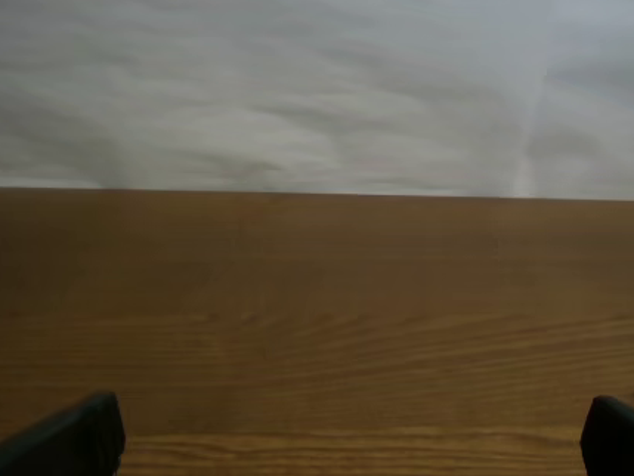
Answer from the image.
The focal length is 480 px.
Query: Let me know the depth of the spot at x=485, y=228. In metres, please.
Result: approximately 0.560 metres
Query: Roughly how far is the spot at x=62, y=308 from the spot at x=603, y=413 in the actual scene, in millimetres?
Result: approximately 432 millimetres
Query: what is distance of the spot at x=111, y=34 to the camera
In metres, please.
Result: approximately 0.560 metres
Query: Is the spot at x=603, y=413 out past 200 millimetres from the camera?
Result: no
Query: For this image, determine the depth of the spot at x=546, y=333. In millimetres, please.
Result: approximately 392 millimetres
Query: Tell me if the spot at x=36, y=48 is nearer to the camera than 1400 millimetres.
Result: yes
